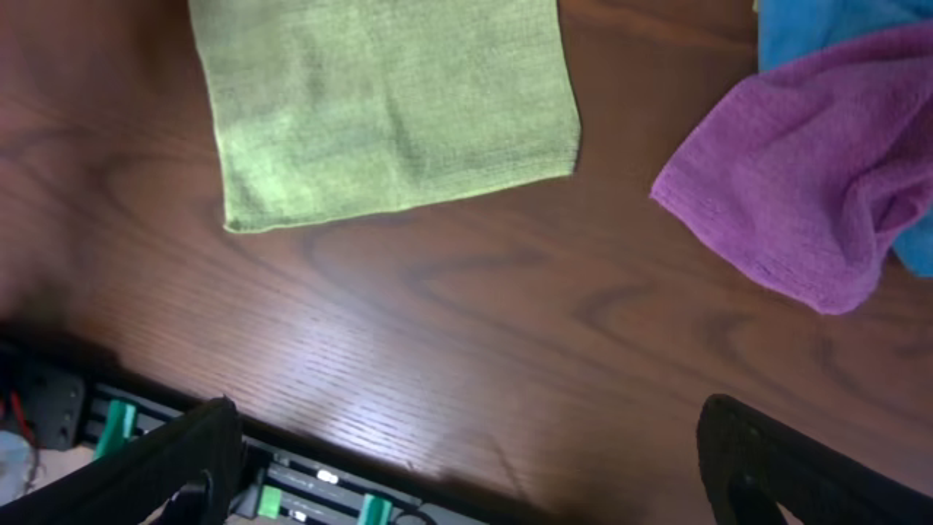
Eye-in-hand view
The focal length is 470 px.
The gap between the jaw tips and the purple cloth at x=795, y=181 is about 305 mm.
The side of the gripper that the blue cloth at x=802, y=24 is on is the right.
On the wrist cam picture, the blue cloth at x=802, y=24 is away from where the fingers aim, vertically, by 85 mm up.
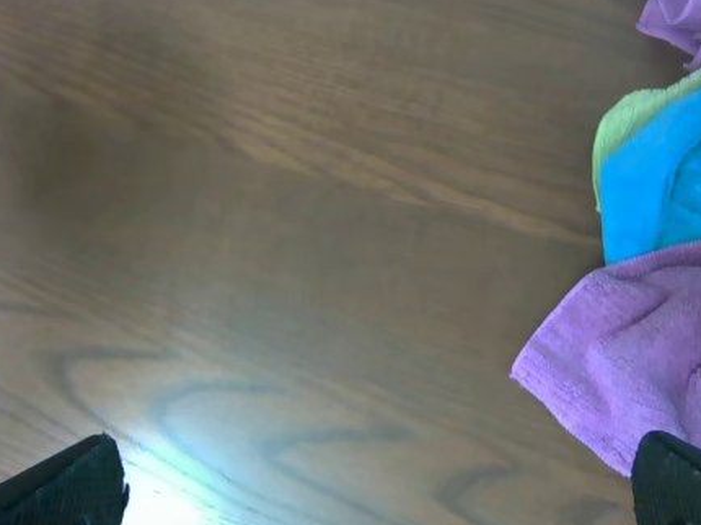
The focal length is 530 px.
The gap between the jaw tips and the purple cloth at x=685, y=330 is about 330 mm.
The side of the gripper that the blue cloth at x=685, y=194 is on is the right.
